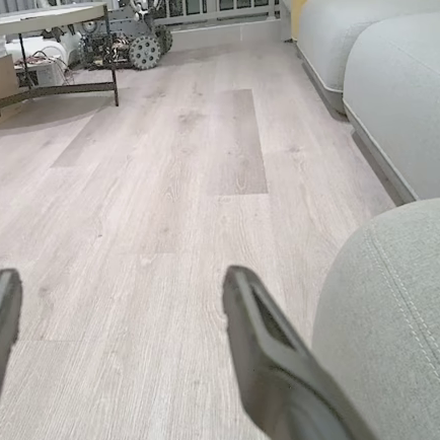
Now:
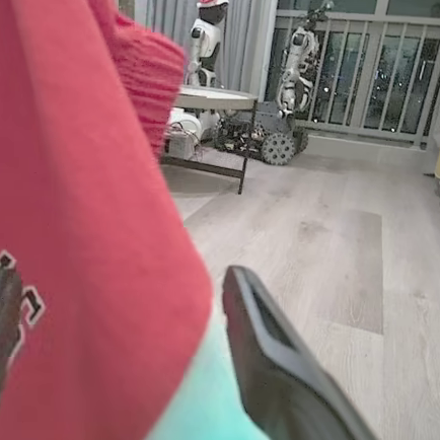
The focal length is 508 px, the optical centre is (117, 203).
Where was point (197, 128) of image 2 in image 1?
[61, 52]
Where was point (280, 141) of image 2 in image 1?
[144, 44]
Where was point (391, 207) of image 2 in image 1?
[259, 79]
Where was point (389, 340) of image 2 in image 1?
[274, 195]
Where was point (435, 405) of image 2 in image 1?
[319, 233]
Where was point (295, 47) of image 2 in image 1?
out of view
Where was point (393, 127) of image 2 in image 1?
[247, 3]
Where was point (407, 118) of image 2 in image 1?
out of view
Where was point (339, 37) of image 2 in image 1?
out of view
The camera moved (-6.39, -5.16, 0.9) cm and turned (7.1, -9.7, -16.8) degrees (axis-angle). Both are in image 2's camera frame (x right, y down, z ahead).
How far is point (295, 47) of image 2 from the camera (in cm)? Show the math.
Same point in image 1: out of view, so can't triangulate
Depth by eye ≈ 322.1 cm
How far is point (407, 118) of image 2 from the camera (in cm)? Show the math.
Same point in image 1: out of view, so can't triangulate
Depth by eye ≈ 355.2 cm
